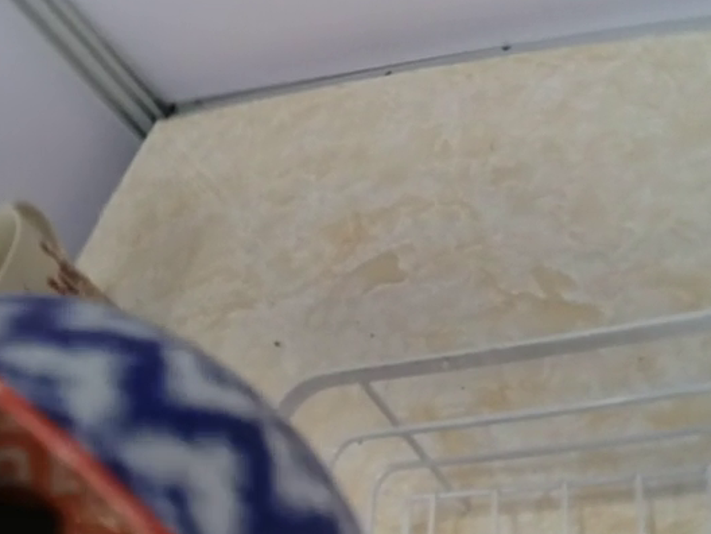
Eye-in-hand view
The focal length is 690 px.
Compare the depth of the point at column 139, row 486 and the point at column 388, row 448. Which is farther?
the point at column 388, row 448
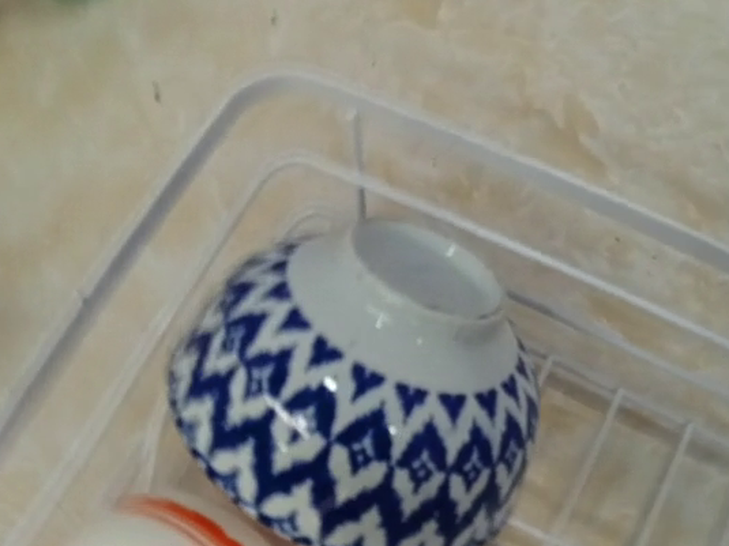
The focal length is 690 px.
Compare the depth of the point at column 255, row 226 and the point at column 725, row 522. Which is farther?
the point at column 255, row 226
